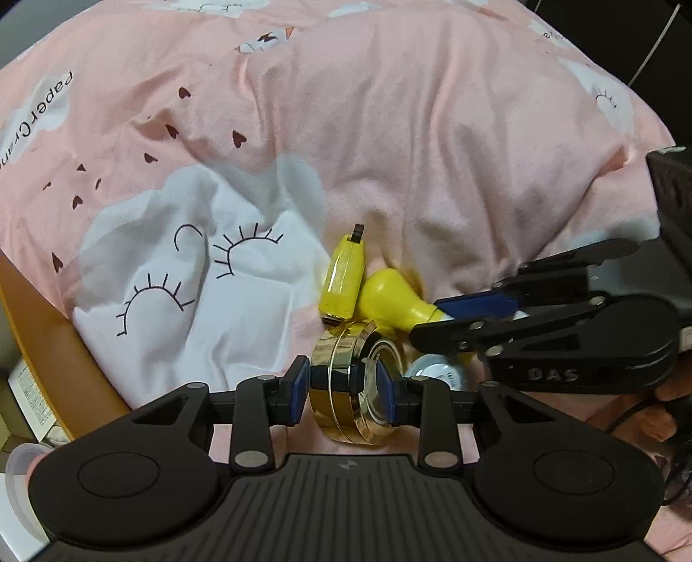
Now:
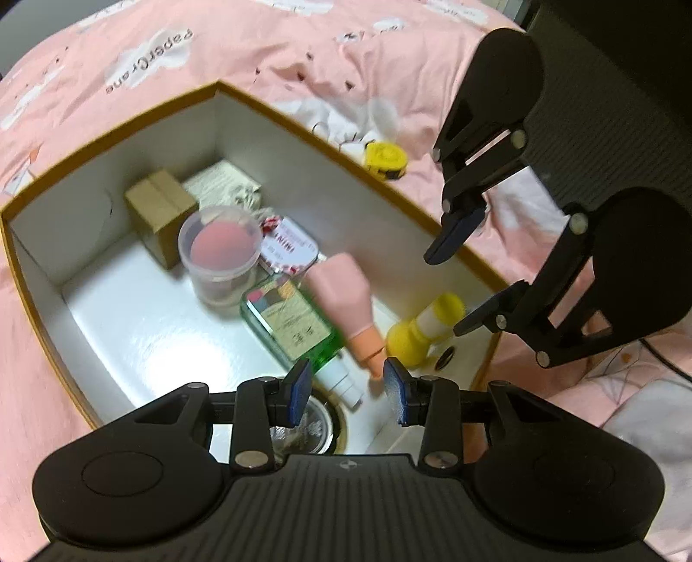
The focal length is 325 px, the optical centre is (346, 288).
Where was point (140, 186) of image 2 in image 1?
out of view
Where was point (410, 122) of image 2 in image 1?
[345, 199]
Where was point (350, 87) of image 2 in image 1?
[241, 141]
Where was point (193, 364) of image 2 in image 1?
out of view
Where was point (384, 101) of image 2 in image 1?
[298, 162]
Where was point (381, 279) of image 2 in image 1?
hidden
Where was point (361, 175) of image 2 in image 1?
hidden
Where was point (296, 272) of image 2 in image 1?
hidden
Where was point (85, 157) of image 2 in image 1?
out of view
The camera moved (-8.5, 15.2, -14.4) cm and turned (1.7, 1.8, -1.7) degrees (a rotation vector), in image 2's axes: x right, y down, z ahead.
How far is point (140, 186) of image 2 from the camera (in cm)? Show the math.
Match in image 1: out of view, so can't triangulate
Depth ≈ 21.6 cm
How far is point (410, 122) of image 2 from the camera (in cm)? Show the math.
Match in image 1: (345, 199)
Lens distortion: too large to triangulate
Depth ≈ 35.7 cm
